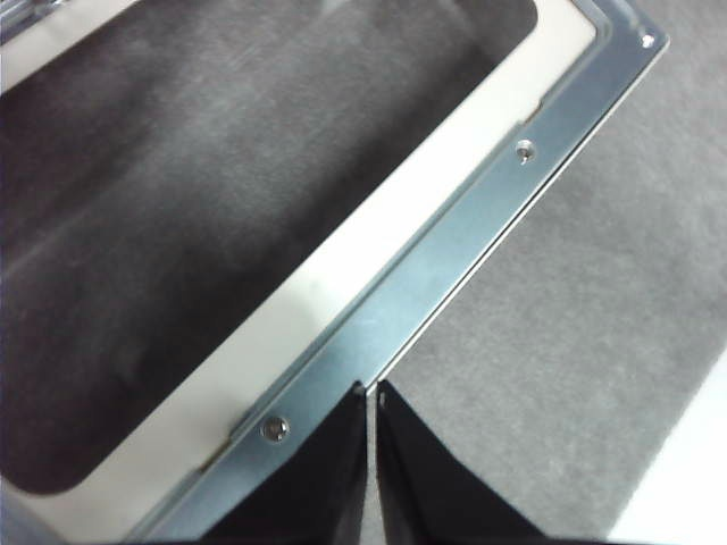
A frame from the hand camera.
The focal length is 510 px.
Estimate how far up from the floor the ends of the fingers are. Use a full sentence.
The fingertips are 7 centimetres off the floor.
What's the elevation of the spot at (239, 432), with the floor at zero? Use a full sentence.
The spot at (239, 432) is 4 centimetres above the floor.
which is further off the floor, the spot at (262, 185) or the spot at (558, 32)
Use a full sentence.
Of the spot at (262, 185) and the spot at (558, 32), the spot at (558, 32) is higher.
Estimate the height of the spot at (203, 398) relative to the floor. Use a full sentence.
Measured up from the floor, the spot at (203, 398) is at 4 centimetres.
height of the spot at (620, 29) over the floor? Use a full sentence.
Relative to the floor, the height of the spot at (620, 29) is 5 centimetres.
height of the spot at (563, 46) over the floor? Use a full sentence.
The spot at (563, 46) is 4 centimetres above the floor.
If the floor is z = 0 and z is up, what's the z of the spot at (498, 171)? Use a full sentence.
The spot at (498, 171) is 4 centimetres above the floor.
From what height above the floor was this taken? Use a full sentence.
The lens's height over the floor is 19 centimetres.
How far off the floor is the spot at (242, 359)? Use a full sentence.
The spot at (242, 359) is 4 centimetres above the floor.
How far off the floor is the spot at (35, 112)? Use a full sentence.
Relative to the floor, the height of the spot at (35, 112) is 0 centimetres.
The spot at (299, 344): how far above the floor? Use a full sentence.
Relative to the floor, the height of the spot at (299, 344) is 4 centimetres.
